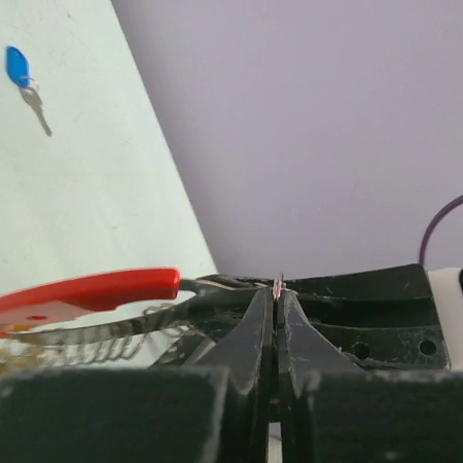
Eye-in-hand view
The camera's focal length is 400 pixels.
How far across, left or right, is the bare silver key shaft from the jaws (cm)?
26 centimetres left

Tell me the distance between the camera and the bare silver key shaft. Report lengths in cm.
About 42 centimetres

